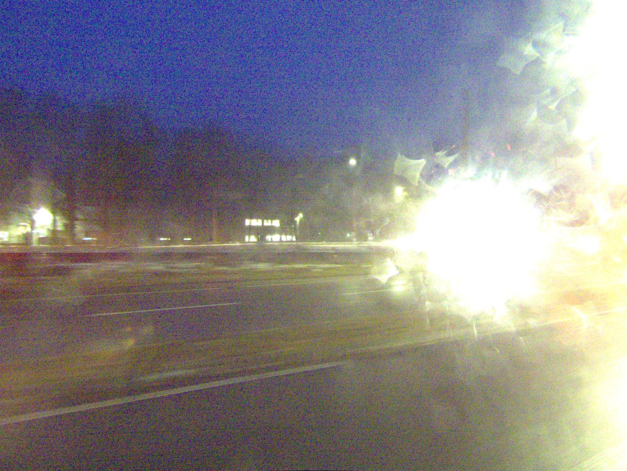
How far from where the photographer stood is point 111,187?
42014 mm

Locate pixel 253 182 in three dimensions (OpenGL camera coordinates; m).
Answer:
(-9.33, 7.92, -59.87)

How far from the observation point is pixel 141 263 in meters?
13.8

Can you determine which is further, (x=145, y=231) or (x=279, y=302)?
(x=145, y=231)

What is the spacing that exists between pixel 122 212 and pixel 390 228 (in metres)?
28.6

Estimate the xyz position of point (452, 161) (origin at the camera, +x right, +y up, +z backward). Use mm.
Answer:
(15214, 7767, -42094)

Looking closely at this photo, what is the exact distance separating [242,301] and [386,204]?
87.2ft

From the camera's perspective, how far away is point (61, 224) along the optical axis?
38.6 meters

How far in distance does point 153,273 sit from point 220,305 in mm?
4842

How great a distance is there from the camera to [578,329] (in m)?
6.49

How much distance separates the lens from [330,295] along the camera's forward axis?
31.5 ft

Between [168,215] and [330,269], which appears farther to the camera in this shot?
[168,215]

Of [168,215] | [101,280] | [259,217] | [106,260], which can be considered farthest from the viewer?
[259,217]

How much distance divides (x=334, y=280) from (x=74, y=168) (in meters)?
45.1

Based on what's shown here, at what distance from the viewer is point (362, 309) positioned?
26.8ft

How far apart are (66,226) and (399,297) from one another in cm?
4872

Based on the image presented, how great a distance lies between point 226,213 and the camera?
52.6m

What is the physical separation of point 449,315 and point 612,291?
615 centimetres

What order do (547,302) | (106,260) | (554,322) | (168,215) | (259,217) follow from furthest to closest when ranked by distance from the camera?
(259,217)
(168,215)
(106,260)
(547,302)
(554,322)

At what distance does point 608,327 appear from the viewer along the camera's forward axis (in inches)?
260

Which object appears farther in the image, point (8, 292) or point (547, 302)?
point (8, 292)

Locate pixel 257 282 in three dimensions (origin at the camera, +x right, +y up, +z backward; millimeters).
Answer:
(-1870, -1496, -12840)

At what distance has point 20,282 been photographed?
32.9ft
